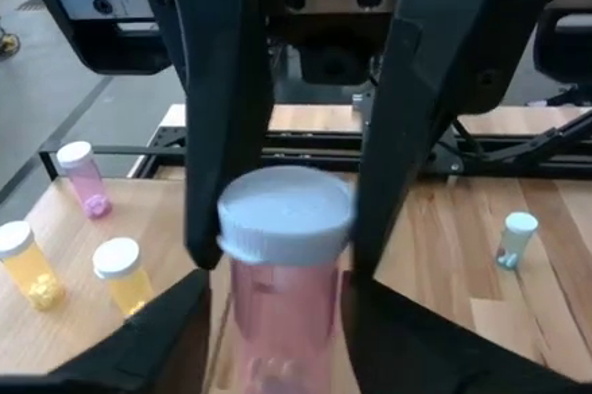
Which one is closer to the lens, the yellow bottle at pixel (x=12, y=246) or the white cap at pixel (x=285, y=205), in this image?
the white cap

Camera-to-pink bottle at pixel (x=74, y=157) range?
33.1 cm

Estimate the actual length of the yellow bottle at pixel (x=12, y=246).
6.5 cm

